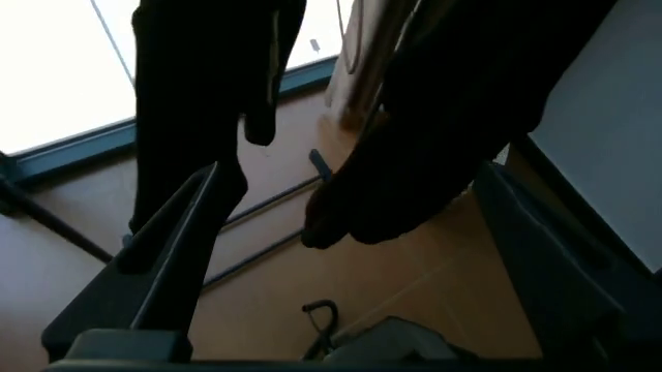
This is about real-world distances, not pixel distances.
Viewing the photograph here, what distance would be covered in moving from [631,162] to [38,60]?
6.935 feet

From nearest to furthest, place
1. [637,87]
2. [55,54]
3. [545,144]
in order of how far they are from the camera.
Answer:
[55,54]
[637,87]
[545,144]

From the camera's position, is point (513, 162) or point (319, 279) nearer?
point (319, 279)

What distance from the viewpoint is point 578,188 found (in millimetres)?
1538

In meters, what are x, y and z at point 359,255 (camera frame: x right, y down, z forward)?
(0.120, 0.271, 1.336)

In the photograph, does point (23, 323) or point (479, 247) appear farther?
point (479, 247)

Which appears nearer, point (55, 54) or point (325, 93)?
point (55, 54)

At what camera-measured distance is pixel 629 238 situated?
1435 mm

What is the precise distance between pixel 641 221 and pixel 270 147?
1568 mm

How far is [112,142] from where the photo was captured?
1264 mm

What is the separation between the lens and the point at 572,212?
1587 millimetres

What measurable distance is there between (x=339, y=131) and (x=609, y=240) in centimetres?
129.5

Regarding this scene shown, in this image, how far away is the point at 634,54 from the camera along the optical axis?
3.933 feet

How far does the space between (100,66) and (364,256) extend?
3.770ft

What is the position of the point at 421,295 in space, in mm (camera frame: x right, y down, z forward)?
(362, 422, 1318)

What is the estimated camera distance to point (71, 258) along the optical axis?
1.13 m

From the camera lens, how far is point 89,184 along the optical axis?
1.24m

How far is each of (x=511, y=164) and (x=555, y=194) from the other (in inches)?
9.97

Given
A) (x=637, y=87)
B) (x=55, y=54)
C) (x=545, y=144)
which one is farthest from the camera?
(x=545, y=144)

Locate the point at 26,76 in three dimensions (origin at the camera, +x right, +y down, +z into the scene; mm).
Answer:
(-926, -339, 1019)

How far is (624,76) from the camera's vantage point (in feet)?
4.09

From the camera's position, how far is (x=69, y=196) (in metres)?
1.21

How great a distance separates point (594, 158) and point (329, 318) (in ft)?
4.29
